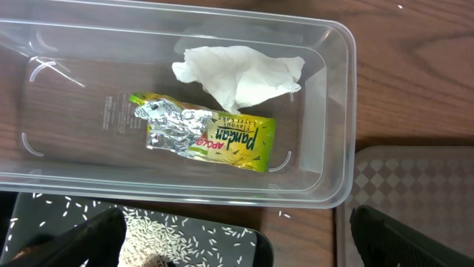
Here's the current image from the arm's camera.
Centering the claw on the white tissue means moving it 0.5 cm right and 2.5 cm up.
To be level with the white tissue, the gripper must still advance 13.7 cm.
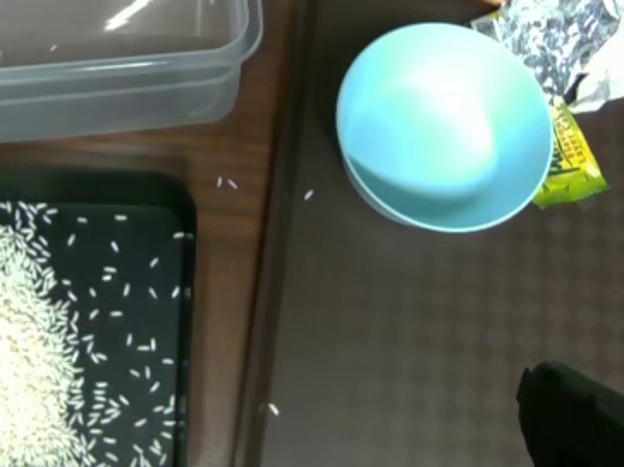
Centering the claw on the foil wrapper means moving it 17.4 cm right and 2.0 cm up.
To be level with the foil wrapper, the gripper must still advance 26.8 cm.
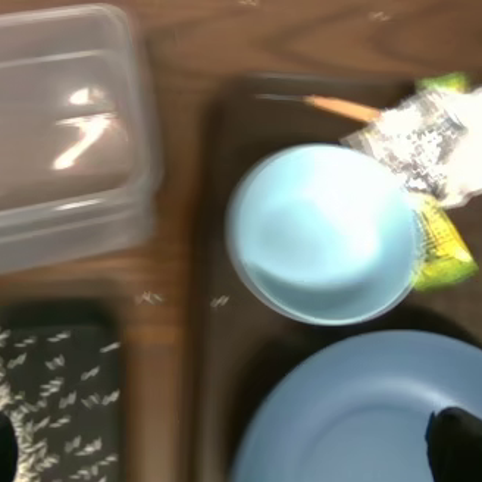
To be level with the light-blue cup, the gripper must still advance 25.3 cm.
